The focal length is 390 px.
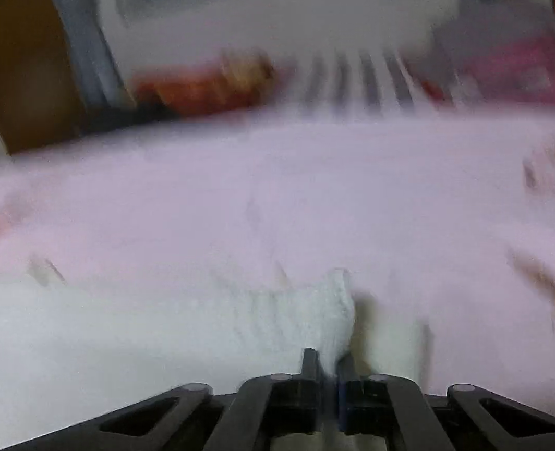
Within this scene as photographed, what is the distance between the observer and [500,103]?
946 millimetres

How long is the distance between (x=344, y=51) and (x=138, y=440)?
182.5 centimetres

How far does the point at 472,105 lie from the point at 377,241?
98.3cm

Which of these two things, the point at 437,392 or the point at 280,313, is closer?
the point at 437,392

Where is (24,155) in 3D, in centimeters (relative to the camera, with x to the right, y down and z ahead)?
(-169.6, -50.5, 216.4)

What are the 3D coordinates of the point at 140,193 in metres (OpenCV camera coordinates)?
(-0.125, -0.030, 0.338)

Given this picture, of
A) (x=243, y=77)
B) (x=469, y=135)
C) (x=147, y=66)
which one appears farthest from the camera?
(x=147, y=66)

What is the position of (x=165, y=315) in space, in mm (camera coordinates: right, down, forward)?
(-65, 50, 213)

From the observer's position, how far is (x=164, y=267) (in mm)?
248

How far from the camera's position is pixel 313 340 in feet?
0.527

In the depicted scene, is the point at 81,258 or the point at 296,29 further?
the point at 296,29

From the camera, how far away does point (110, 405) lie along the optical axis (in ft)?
0.556

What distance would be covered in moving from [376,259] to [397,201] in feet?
0.196

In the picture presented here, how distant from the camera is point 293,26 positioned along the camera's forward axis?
1.629m

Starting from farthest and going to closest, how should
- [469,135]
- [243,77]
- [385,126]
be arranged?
[243,77] > [385,126] > [469,135]

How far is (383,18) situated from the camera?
5.015 ft

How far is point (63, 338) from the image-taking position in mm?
214

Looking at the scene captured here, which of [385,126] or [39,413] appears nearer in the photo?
[39,413]

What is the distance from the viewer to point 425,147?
310 millimetres

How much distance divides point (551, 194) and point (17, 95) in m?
2.601

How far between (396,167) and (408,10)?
1.583m

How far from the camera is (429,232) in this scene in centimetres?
23.1

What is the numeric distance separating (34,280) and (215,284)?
0.169m
